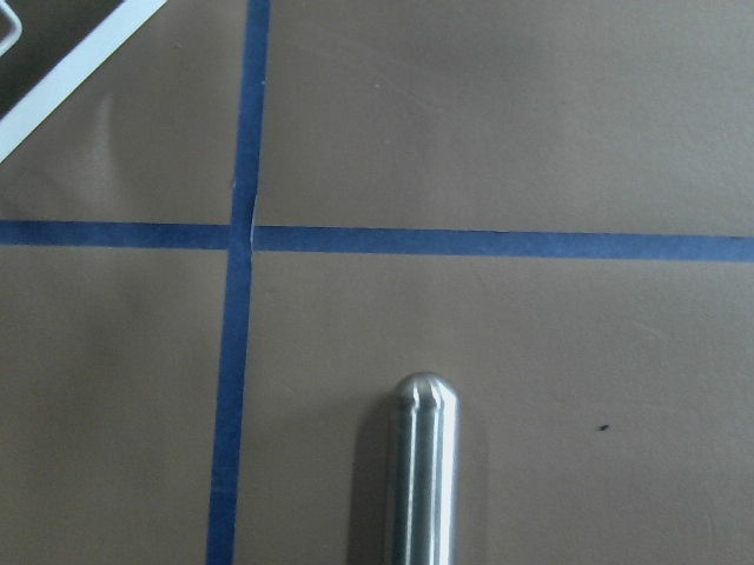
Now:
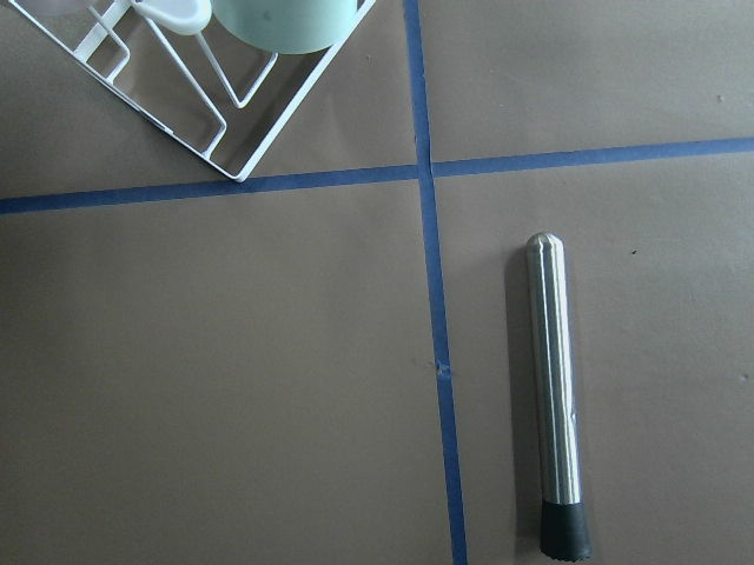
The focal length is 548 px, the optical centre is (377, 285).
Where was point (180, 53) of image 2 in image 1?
out of view
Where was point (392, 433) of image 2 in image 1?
out of view
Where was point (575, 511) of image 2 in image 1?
out of view
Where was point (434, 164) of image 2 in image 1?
[258, 228]
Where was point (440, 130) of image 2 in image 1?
[276, 172]
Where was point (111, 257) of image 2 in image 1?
out of view
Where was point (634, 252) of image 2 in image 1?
[604, 427]
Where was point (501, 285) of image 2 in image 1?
[347, 459]
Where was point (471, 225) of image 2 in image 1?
[308, 341]
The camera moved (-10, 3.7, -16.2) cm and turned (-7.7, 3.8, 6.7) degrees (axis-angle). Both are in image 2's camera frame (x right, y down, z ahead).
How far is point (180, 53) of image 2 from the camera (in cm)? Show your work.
Match in image 1: out of view, so can't triangulate
Depth by eye ~ 35.5 cm
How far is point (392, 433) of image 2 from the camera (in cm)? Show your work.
Match in image 1: out of view, so can't triangulate
Depth by eye ~ 36.3 cm
